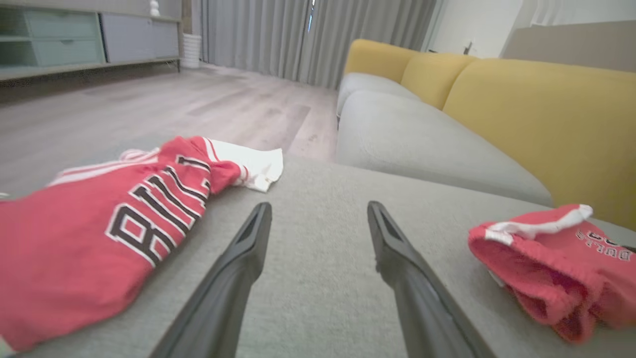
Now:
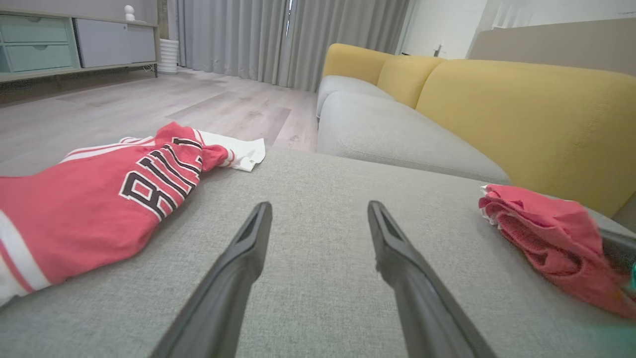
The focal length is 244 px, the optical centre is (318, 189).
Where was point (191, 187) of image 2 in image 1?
[194, 219]
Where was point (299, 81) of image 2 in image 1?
[320, 78]
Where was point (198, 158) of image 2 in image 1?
[204, 182]
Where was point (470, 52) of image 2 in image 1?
[505, 51]
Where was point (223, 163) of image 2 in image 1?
[235, 182]
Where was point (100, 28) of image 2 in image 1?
[125, 23]
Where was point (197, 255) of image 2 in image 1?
hidden
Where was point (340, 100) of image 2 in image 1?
[363, 100]
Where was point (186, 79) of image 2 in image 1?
[207, 75]
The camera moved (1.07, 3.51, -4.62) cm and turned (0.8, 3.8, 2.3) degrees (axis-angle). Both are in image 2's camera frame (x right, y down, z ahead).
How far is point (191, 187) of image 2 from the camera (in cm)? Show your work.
In image 1: (194, 219)
Lens distortion: small
Without the rotation = (194, 219) rotated by (-0.8, -3.8, -2.3) degrees = (174, 229)
Disparity in y = 229 - 187 = 42 px
Pixels from centre = 229 - 189 = 40 px
Depth = (focal length * move down - pixels from centre * move ahead) / disparity = (244 * 3.51 - 40 * (-4.62)) / 42 = (856.44 - (-184.8)) / 42 = 1041.24 / 42 = 24.8 cm
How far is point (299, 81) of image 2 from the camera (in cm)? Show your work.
In image 1: (320, 78)
Lens distortion: small
Without the rotation = (320, 78) rotated by (-0.8, -3.8, -2.3) degrees = (299, 82)
Disparity in y = 82 - 81 = 1 px, too small to triangulate
Depth by eye: about 350.4 cm
